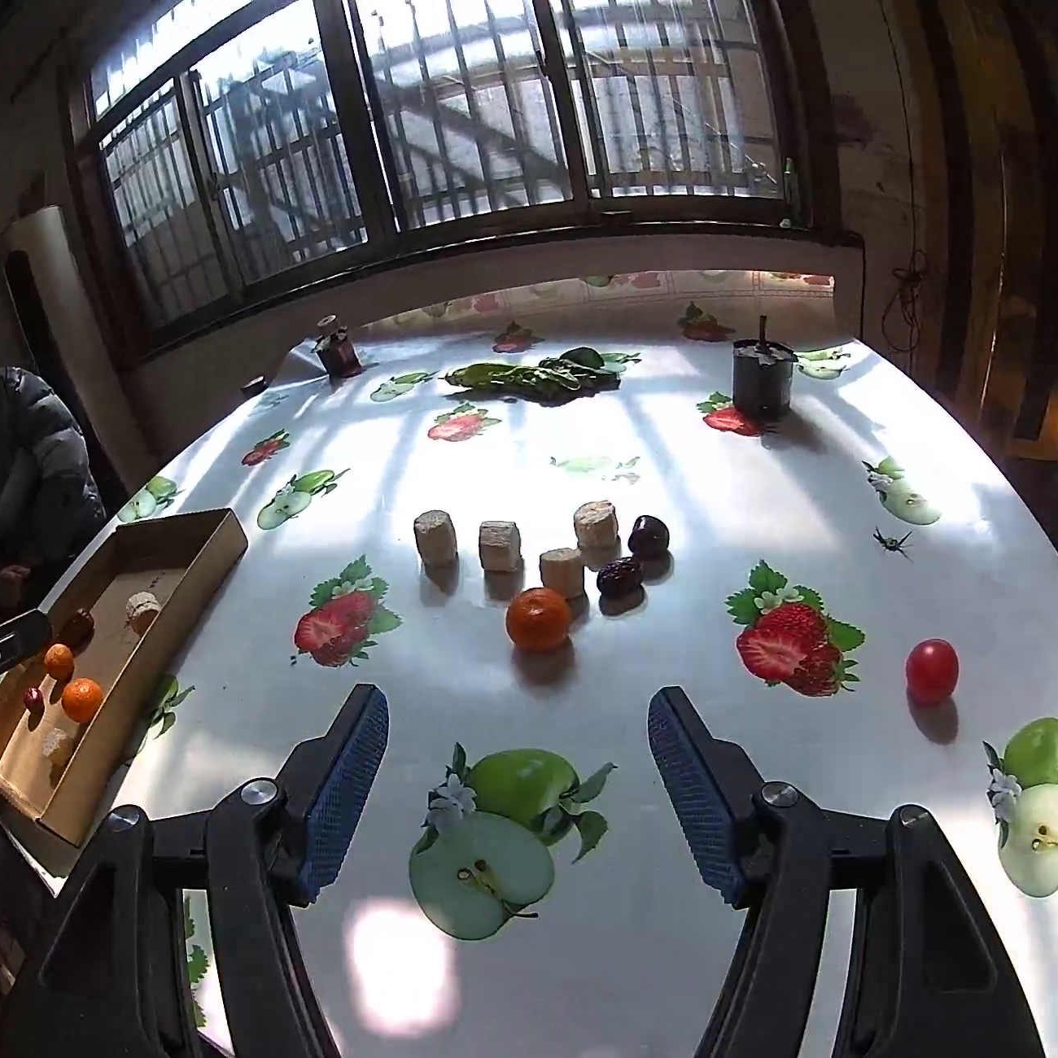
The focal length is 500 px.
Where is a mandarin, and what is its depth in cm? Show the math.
Pixel: (538, 619)
Endpoints: (505, 620), (572, 620)
Size in pixels = 572 - 505 = 67 px
True size ~ 3.3 cm
Depth = focal length * true size / size in pixels = 500 * 3.3 / 67 = 24.6 cm
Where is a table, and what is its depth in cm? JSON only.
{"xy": [687, 456], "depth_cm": 37.1}
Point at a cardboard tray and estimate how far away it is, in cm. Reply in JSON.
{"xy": [194, 591], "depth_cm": 32.4}
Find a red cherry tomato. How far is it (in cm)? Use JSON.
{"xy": [933, 670], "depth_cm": 16.7}
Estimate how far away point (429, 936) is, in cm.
15.5
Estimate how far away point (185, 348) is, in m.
1.48
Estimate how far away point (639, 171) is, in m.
1.02
